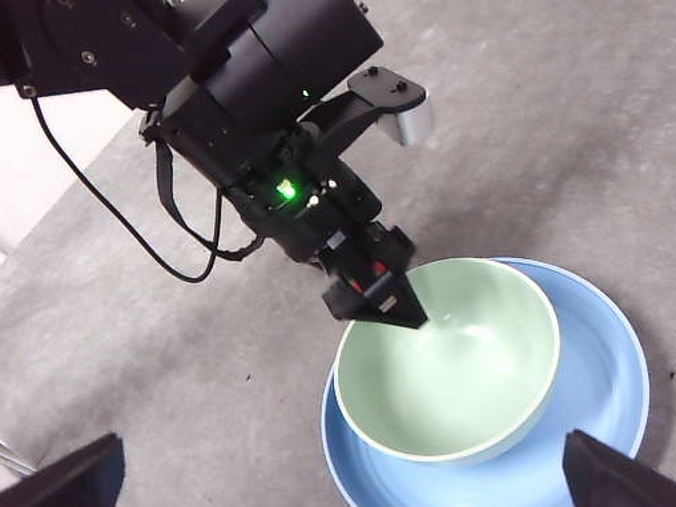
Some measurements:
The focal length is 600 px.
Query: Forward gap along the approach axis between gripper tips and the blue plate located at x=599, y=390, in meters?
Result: 0.207
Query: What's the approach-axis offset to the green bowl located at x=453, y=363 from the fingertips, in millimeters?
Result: 253
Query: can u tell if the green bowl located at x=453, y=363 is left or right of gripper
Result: right
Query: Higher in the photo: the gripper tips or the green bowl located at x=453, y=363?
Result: The green bowl located at x=453, y=363
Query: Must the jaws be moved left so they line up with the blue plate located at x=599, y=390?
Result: No
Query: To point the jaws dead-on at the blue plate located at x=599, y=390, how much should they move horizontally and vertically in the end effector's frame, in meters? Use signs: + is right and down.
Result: 0.150, 0.101
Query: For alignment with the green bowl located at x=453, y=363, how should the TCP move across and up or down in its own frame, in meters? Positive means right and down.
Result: 0.073, 0.107
